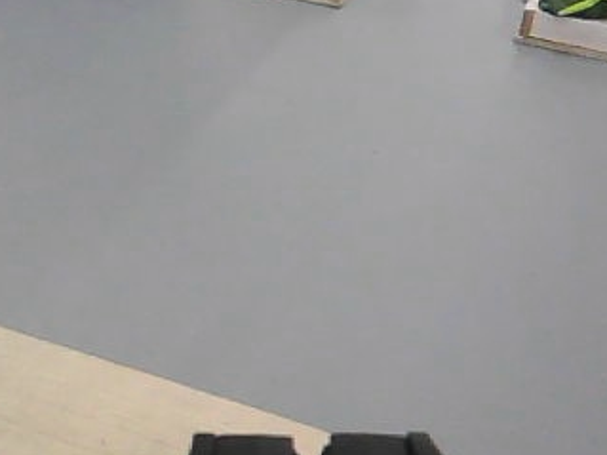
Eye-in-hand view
Say the depth of pixel column 52, row 368. Answer in metres. Round it. Return JSON. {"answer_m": 1.5}
Which has more distance from the camera: pixel column 132, row 80 or pixel column 227, row 252? Return JSON. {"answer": "pixel column 132, row 80"}
Between pixel column 330, row 307 and pixel column 151, row 52, which is at greater depth? Return JSON. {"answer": "pixel column 151, row 52"}
Is pixel column 37, row 198 set back farther from the camera than pixel column 450, row 387? Return JSON. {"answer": true}
Between pixel column 330, row 307 and pixel column 132, row 80, how far is it? Answer in metres. Round it. Return JSON. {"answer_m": 0.9}
